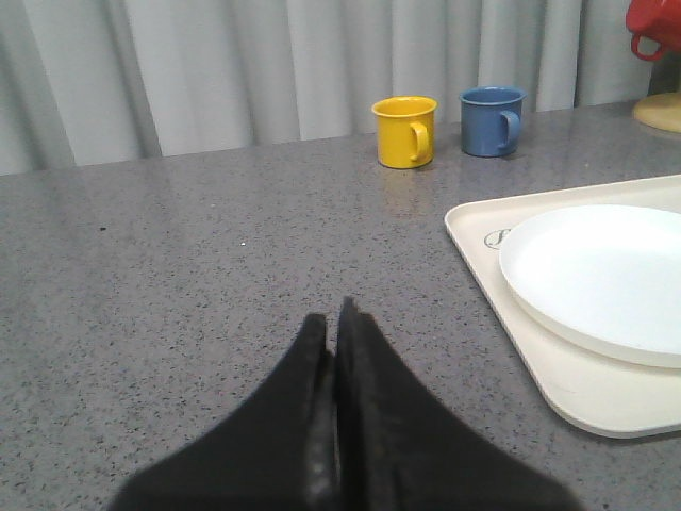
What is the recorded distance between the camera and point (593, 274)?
15.82 inches

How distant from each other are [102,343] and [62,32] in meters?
0.459

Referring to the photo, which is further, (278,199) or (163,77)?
(163,77)

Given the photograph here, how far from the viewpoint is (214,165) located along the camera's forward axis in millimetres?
694

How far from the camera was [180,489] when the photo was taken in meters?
0.056

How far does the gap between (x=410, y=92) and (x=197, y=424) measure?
558 millimetres

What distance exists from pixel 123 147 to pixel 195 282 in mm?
375

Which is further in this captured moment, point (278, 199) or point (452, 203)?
point (278, 199)

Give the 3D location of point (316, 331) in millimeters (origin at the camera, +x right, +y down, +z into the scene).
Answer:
(-5, 21, 112)

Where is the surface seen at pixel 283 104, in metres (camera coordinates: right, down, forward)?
(-0.082, -0.180, 0.739)

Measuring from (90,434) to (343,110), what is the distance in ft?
1.748

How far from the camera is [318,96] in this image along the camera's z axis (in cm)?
72.3

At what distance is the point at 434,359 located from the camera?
340 millimetres

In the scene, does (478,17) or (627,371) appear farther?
(478,17)

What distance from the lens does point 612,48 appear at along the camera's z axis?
0.737 meters

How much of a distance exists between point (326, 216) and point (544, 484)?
47.7cm

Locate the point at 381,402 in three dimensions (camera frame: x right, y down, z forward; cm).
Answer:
(0.6, 2.6, 8.0)

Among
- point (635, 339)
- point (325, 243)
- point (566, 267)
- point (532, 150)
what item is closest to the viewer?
point (635, 339)

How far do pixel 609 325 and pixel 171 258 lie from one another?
14.38 inches

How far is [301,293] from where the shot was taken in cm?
41.8

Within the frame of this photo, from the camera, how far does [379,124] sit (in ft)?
2.035

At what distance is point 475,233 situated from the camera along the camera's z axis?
472mm

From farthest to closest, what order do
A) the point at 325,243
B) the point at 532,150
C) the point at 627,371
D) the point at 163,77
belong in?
the point at 163,77 → the point at 532,150 → the point at 325,243 → the point at 627,371
